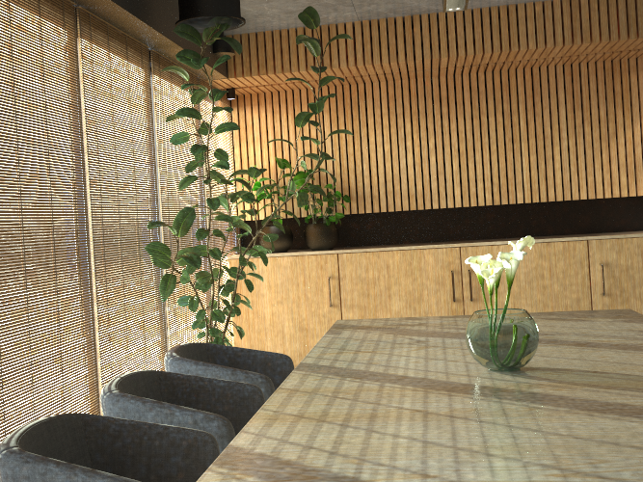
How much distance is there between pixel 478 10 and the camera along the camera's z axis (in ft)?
26.7

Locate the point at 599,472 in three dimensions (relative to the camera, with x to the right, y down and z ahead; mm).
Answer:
(680, 570, 2178)

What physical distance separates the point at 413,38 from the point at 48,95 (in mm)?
4912

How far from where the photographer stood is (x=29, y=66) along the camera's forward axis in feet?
15.2

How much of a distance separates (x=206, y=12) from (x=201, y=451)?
3.68 m

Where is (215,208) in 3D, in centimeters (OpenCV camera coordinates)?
(-82, -25, 653)

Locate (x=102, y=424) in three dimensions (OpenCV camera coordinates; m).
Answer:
(-0.82, 0.69, 3.17)

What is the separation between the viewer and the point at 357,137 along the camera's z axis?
946 centimetres

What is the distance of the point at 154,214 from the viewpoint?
671cm

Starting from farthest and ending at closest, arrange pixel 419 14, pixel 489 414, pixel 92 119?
pixel 419 14 → pixel 92 119 → pixel 489 414

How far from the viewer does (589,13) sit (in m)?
8.09

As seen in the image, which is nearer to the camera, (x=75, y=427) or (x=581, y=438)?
(x=581, y=438)

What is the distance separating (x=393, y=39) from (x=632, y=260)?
10.4 ft

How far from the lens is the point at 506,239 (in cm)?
912

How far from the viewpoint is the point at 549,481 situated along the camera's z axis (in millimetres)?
2126

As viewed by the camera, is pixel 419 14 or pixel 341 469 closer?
pixel 341 469

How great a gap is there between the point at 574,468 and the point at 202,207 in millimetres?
6292

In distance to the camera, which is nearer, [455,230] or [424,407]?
[424,407]

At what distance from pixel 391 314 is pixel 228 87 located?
9.61 feet

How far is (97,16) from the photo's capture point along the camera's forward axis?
5681 millimetres

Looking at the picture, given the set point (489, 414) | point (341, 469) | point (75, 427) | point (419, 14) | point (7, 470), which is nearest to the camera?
point (341, 469)

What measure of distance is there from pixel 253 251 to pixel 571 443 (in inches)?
206

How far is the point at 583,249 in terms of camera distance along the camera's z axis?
8619mm
